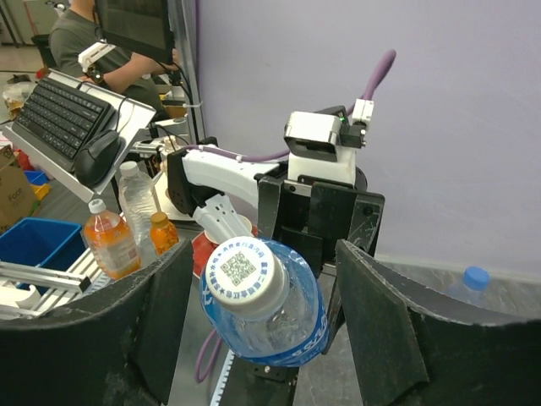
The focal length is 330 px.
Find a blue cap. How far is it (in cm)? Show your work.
Position in the image: (476, 278)
Opposite edges: (470, 289), (481, 268)
Size in the image = sqrt((481 - 470)**2 + (289 - 268)**2) = 24 px
Actual size ~ 3.4 cm
Distance from the camera = focal length * actual size / size in the image = 330 * 3.4 / 24 = 46.8 cm
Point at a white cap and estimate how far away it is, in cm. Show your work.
Position in the image: (245, 275)
Opposite edges: (223, 244), (268, 312)
Size in the image = sqrt((268 - 223)**2 + (312 - 244)**2) = 82 px
Actual size ~ 3.3 cm
Distance from the camera = focal length * actual size / size in the image = 330 * 3.3 / 82 = 13.3 cm
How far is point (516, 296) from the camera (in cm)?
72.1
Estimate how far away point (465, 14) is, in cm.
55.4
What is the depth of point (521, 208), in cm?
72.8
